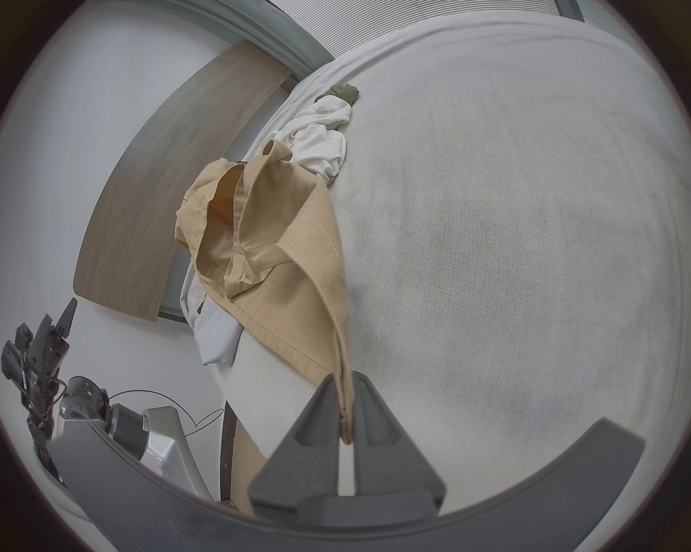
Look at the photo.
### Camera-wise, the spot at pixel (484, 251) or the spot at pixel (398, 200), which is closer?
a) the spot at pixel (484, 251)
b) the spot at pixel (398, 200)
a

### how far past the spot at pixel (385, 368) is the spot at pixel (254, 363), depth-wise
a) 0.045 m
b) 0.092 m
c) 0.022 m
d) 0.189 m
b

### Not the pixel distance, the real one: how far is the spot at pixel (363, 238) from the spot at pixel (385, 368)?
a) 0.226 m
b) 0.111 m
b

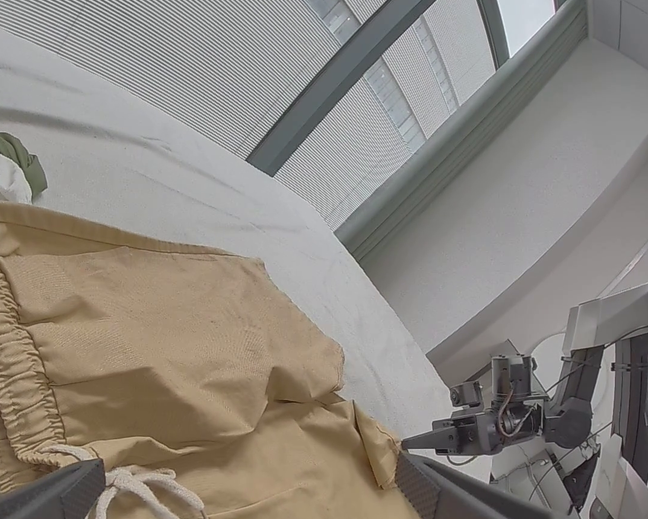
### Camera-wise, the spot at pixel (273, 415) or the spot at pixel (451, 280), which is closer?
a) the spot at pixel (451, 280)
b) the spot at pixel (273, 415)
b

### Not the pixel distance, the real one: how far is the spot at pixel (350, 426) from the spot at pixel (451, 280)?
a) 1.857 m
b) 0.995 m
a

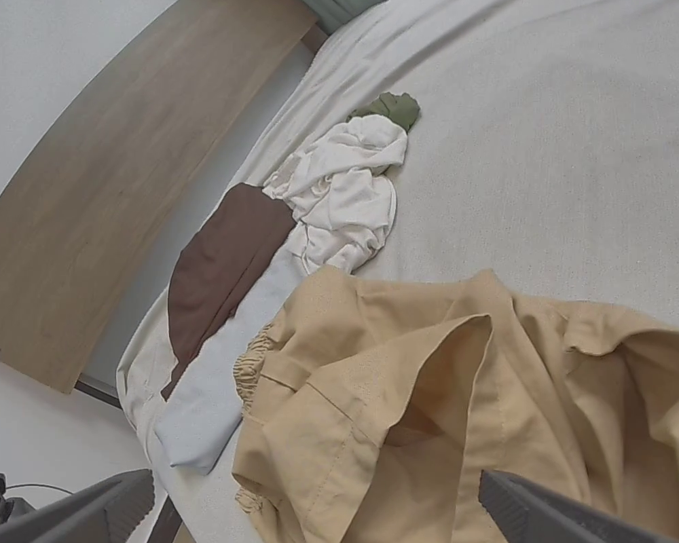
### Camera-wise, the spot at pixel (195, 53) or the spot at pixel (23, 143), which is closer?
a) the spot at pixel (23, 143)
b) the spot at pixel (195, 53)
a

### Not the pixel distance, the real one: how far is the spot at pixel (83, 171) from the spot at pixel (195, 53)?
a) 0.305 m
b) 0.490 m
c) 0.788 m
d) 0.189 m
b

